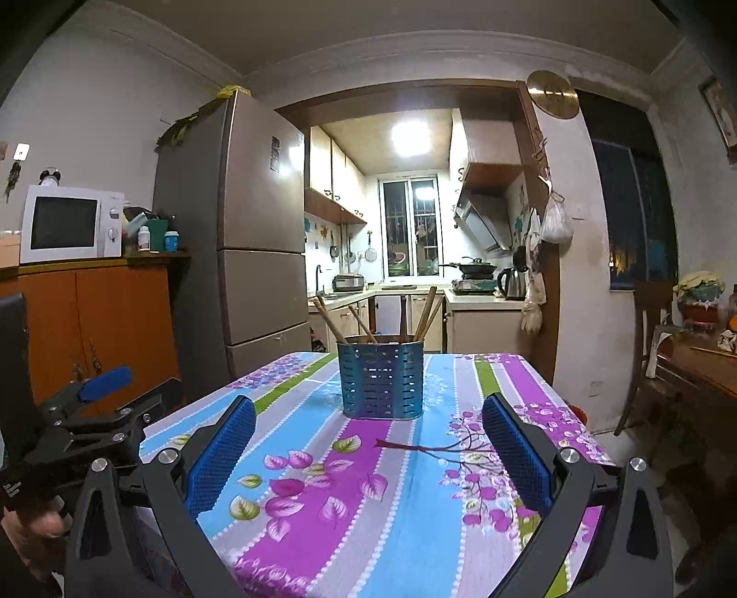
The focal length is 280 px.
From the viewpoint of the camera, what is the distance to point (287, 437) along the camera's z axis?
42.0 cm

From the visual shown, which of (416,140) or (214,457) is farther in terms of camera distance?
(416,140)

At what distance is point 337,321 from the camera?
200.5 cm

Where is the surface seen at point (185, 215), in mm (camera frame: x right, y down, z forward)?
(-748, -404, 951)

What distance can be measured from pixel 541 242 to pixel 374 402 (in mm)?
1294

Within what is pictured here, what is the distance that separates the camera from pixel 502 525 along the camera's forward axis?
0.20 m

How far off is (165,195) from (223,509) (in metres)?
1.35

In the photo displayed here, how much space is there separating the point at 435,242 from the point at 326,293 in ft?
5.17

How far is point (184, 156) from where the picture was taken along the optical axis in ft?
3.07

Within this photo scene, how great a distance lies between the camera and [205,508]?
64mm

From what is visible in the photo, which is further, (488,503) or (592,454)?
(592,454)

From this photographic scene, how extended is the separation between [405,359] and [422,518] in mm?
261

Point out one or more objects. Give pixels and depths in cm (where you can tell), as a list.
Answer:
- tall fridge [258, 258]: 105.7 cm
- blue perforated utensil holder [381, 380]: 46.8 cm
- microwave [69, 223]
- chair [645, 331]

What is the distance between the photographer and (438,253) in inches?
140.25

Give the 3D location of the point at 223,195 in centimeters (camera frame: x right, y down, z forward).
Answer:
(-51.4, -42.4, 85.9)

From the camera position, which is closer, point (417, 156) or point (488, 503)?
point (488, 503)

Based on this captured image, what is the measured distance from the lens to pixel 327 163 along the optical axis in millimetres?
2223

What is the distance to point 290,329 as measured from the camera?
50.28 inches
